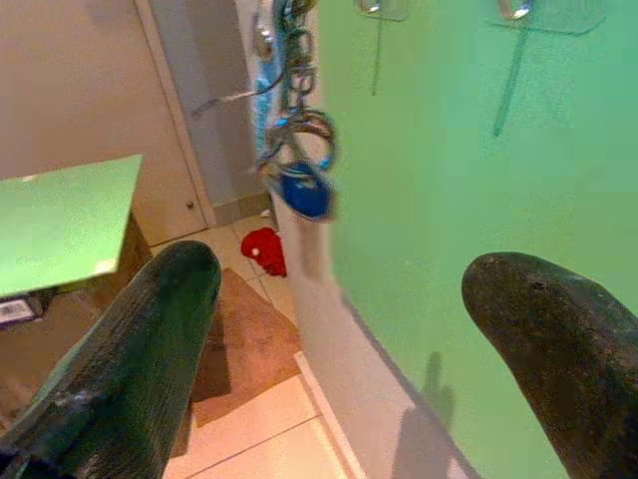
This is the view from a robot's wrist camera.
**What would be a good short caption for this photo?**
Keys hanging beside a doorway

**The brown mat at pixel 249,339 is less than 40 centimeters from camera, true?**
No.

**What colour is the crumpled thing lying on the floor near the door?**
It is red.

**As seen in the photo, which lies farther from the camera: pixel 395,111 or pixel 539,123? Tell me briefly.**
I'd go with pixel 395,111.

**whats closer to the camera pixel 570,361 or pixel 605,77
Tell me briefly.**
pixel 570,361

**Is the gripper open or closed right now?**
The gripper is open, with its two fingers spread wide apart.

